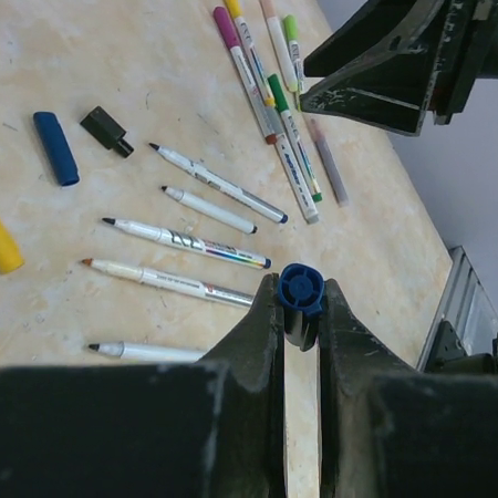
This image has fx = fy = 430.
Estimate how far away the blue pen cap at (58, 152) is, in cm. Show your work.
True size ~ 4.3 cm
Edges: (42, 112), (71, 184)
Size in the image = sqrt((71 - 42)**2 + (184 - 112)**2) = 78 px
Depth = focal length * true size / size in the image = 430 * 4.3 / 78 = 23.7 cm
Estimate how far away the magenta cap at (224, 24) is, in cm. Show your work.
True size ~ 4.1 cm
Edges: (217, 7), (234, 45)
Size in the image = sqrt((234 - 217)**2 + (45 - 7)**2) = 42 px
Depth = focal length * true size / size in the image = 430 * 4.1 / 42 = 42.0 cm
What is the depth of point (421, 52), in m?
0.24
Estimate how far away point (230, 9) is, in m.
0.44
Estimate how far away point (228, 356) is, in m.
0.08
